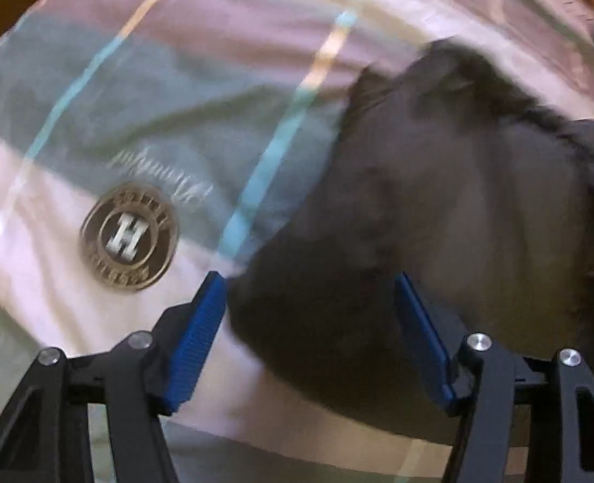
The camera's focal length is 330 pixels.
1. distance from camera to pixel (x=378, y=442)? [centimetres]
about 22.5 centimetres
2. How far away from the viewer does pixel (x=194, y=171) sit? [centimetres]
about 23.4 centimetres
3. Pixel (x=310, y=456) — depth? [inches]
about 8.4 inches
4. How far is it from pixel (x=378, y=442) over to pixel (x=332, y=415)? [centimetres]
about 4.9 centimetres
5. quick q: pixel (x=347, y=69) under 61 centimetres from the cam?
yes
